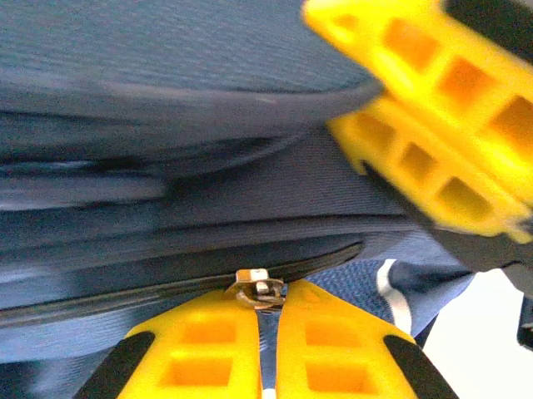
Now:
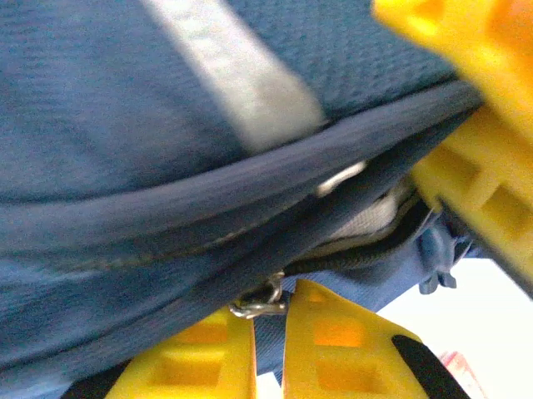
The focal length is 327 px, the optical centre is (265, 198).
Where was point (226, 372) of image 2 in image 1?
on the gripper
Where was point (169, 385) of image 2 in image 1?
on the gripper
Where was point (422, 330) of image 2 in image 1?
hidden
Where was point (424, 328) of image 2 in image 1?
hidden
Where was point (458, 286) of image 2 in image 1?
hidden
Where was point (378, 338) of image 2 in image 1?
on the gripper
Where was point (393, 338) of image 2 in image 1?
on the gripper
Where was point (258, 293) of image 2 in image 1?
on the gripper
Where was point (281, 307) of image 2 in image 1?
on the gripper
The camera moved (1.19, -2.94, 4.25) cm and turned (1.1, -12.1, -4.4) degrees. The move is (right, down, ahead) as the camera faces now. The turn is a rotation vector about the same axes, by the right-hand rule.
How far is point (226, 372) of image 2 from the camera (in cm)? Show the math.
Match in image 1: it moves with the camera, so can't triangulate
Estimated depth ≈ 5.5 cm
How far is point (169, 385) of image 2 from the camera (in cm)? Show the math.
Match in image 1: it moves with the camera, so can't triangulate
Estimated depth ≈ 5.3 cm
